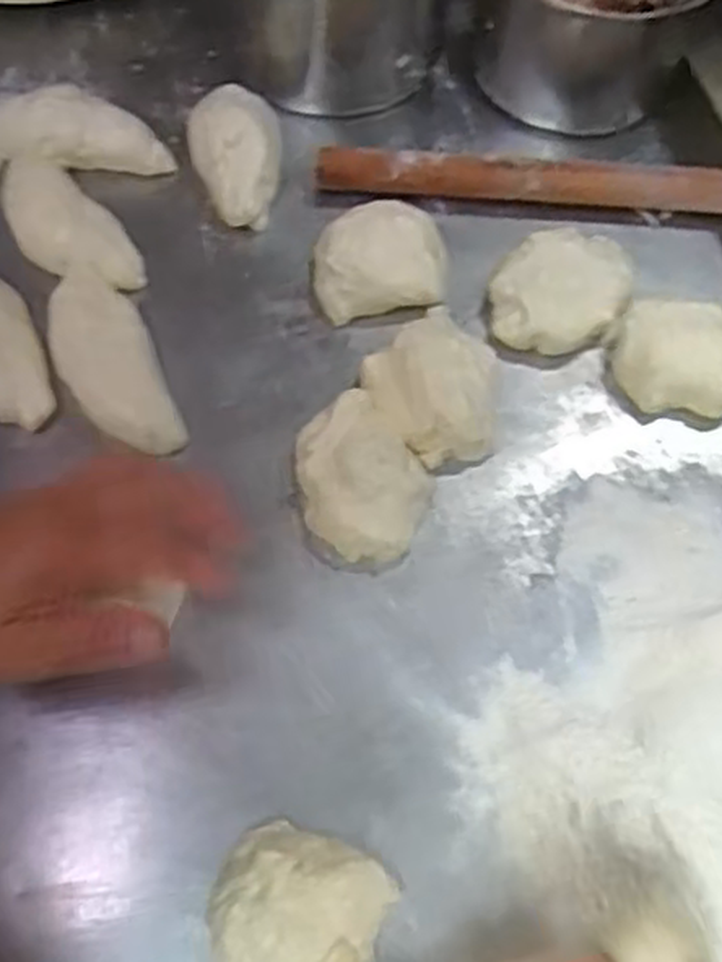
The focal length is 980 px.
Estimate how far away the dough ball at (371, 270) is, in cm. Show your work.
Opposite edges: (311, 264), (448, 264)
True size ≈ 8.0 cm
Size in pixels = 448 − 311 = 137 px
Distance from the camera = focal length × true size / size in pixels = 980 × 8.0 / 137 = 57.2 cm
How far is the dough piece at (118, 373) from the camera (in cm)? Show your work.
Opposite edges: (73, 268), (147, 453)
True size ≈ 10.9 cm
Size in pixels = √((147 − 73)² + (453 − 268)²) = 199 px
Distance from the camera = focal length × true size / size in pixels = 980 × 10.9 / 199 = 53.7 cm
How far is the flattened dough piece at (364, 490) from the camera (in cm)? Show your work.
Opposite edges: (304, 426), (403, 557)
True size ≈ 8.6 cm
Size in pixels = √((403 − 304)² + (557 − 426)²) = 164 px
Distance from the camera = focal length × true size / size in pixels = 980 × 8.6 / 164 = 51.4 cm
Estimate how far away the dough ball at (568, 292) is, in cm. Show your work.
Opposite edges: (486, 290), (632, 290)
True size ≈ 8.4 cm
Size in pixels = 632 − 486 = 146 px
Distance from the camera = focal length × true size / size in pixels = 980 × 8.4 / 146 = 56.4 cm
